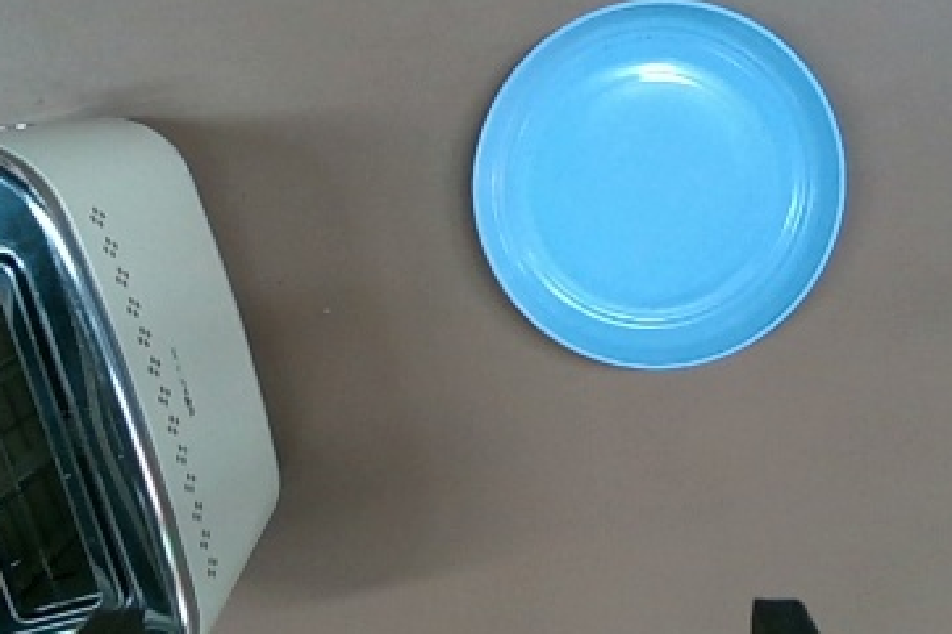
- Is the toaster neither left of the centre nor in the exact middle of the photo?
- No.
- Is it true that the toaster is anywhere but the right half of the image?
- Yes.
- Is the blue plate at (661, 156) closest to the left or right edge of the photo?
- Right.
